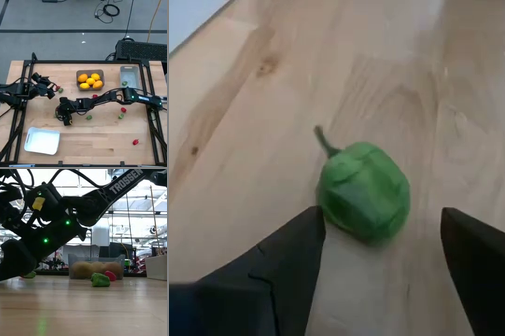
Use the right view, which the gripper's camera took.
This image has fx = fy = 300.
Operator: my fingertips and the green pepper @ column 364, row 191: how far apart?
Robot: ~14 millimeters
